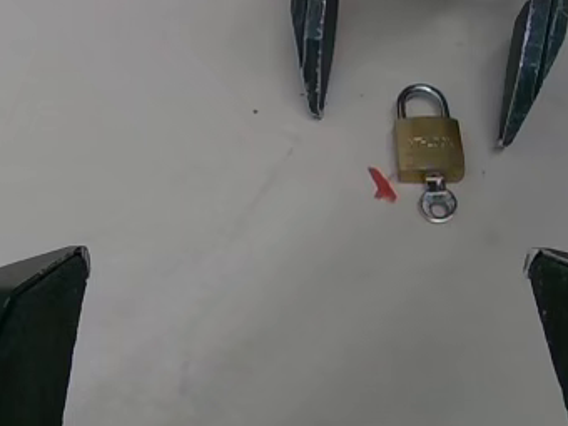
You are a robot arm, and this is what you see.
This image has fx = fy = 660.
| farther of the padlock located at (430, 142) and the surface at (368, 390) | The padlock located at (430, 142) |
| closer to camera (the surface at (37, 74) vs the surface at (25, 341)) | The surface at (25, 341) |
| which nearer the surface at (96, 226) vs the surface at (408, 380) | The surface at (408, 380) |
| lens-to-surface at (107, 147) distance | 0.24 metres |
| true distance the surface at (107, 147) to the padlock located at (430, 142) | 0.12 metres |
| depth of the surface at (293, 47) | 0.26 metres |
